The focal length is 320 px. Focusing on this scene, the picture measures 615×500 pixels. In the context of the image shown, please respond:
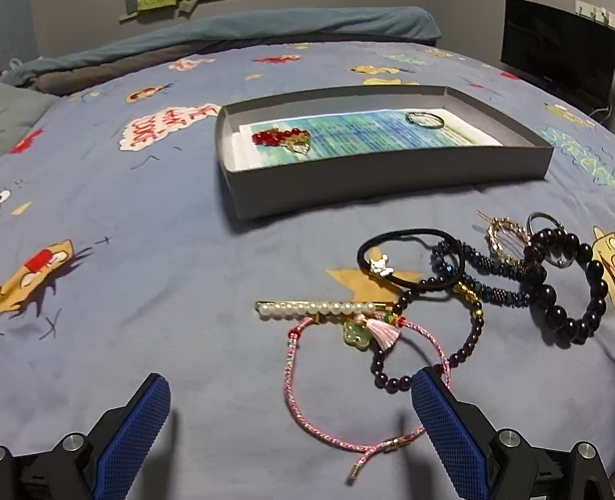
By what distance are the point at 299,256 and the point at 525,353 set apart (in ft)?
0.45

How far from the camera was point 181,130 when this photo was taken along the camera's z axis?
351mm

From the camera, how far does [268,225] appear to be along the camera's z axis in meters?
0.20

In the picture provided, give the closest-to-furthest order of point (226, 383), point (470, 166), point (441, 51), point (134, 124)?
point (226, 383)
point (470, 166)
point (134, 124)
point (441, 51)

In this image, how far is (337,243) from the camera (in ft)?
0.60

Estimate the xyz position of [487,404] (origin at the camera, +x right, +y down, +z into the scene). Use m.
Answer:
(0.086, 0.069, 0.117)

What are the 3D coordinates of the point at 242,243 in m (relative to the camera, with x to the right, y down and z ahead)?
(-0.039, -0.004, 0.188)

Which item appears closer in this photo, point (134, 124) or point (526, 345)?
point (526, 345)

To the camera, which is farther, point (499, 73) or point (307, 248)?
point (499, 73)

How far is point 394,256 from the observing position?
0.17 meters

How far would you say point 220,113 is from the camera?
0.984ft

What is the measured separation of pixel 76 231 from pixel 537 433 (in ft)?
1.14

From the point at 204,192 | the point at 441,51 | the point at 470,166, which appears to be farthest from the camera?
the point at 441,51

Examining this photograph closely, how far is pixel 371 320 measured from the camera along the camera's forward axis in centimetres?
14.4

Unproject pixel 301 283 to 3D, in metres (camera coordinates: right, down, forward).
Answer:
(-0.003, 0.017, 0.162)

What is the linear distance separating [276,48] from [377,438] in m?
1.08

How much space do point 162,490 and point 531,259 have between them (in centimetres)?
22.4

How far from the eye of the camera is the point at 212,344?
0.14 m

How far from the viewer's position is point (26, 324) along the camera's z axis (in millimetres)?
136

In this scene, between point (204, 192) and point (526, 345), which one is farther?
point (204, 192)

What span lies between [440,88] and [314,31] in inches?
35.79

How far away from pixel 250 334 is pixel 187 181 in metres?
0.17

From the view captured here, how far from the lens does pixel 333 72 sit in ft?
1.81
